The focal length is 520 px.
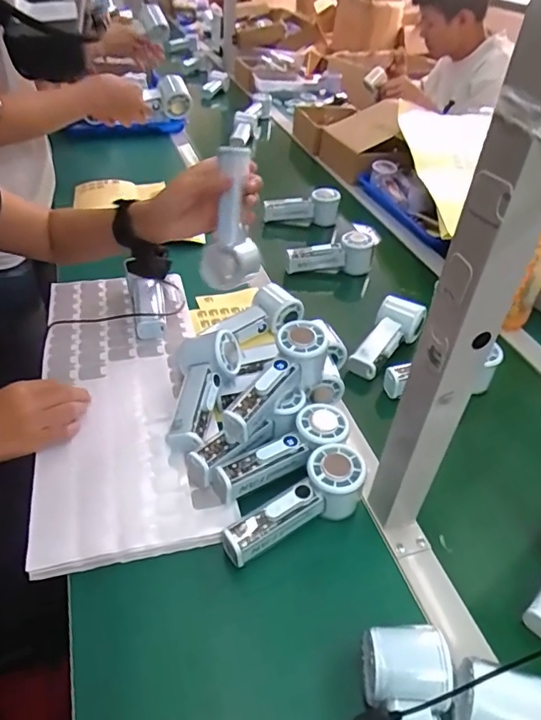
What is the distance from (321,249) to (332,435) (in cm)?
45.2

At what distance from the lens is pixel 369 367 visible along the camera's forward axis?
0.697 metres

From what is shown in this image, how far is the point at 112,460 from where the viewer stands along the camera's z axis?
21.99 inches

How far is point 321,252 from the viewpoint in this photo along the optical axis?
907 mm

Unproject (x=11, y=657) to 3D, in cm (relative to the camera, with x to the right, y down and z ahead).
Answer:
(-30.0, 34.5, 59.7)

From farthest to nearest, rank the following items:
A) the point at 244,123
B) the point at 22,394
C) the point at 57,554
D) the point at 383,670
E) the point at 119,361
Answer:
the point at 244,123
the point at 119,361
the point at 22,394
the point at 57,554
the point at 383,670

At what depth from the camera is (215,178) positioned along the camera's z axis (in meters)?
0.554

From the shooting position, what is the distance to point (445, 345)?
381mm

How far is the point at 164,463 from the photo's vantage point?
0.581m

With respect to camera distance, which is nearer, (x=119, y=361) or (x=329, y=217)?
(x=119, y=361)

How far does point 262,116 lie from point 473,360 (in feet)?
5.168

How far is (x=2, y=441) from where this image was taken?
0.536 m

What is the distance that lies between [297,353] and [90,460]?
0.829ft

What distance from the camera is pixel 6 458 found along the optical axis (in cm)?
54.1

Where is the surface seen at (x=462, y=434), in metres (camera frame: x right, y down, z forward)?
(0.277, 0.108, 0.745)

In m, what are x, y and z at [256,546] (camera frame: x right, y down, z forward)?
(-0.013, 0.174, 0.480)

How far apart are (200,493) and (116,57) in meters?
1.478

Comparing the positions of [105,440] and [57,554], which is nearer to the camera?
[57,554]

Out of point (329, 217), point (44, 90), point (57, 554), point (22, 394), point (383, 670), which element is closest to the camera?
point (383, 670)

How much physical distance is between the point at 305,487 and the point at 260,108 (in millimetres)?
1562

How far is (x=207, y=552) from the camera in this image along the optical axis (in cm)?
49.8

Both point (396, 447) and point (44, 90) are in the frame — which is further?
point (44, 90)

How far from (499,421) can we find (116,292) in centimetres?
61.9
